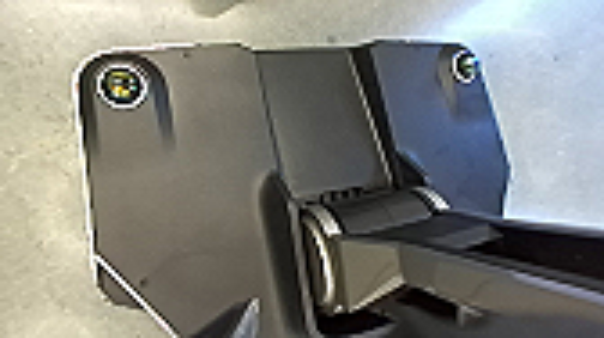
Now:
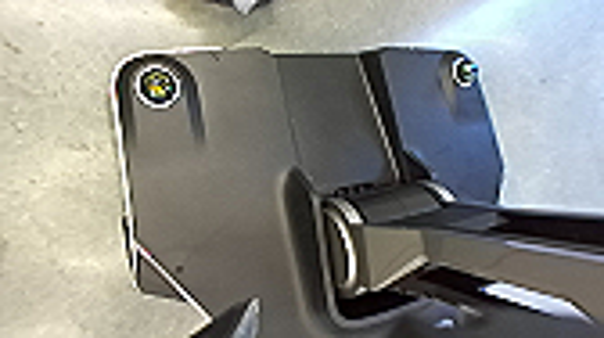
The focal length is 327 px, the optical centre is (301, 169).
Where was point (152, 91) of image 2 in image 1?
[114, 92]
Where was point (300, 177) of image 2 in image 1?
[278, 183]
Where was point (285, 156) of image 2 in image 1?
[263, 160]
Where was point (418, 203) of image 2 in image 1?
[407, 211]
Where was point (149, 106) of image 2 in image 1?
[111, 106]
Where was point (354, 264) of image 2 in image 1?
[331, 280]
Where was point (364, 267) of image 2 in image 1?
[342, 285]
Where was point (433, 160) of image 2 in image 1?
[428, 162]
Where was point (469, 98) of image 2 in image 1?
[470, 95]
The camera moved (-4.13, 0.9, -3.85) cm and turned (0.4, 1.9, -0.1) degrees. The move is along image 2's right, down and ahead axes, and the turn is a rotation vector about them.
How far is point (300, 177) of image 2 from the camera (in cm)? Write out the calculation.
In image 1: (278, 183)
Lens distortion: small
With the camera's turn undone = (278, 183) rotated by (-0.4, -1.9, 0.1) degrees = (267, 185)
Disparity in x = 267 - 300 = -33 px
Pixels from centre = 267 - 301 = -34 px
Depth = (focal length * move right - pixels from centre * move ahead) / disparity = (327 * (-4.13) - (-34) * (-3.85)) / (-33) = (-1350.51 - 130.9) / (-33) = -1481.41 / (-33) = 44.9 cm
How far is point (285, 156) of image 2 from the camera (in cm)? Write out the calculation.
In image 1: (263, 160)
Lens distortion: small
With the camera's turn undone = (263, 160) rotated by (-0.4, -1.9, 0.1) degrees = (252, 162)
Disparity in x = 252 - 285 = -33 px
Pixels from centre = 252 - 301 = -49 px
Depth = (focal length * move right - pixels from centre * move ahead) / disparity = (327 * (-4.13) - (-49) * (-3.85)) / (-33) = (-1350.51 - 188.65) / (-33) = -1539.16 / (-33) = 46.6 cm
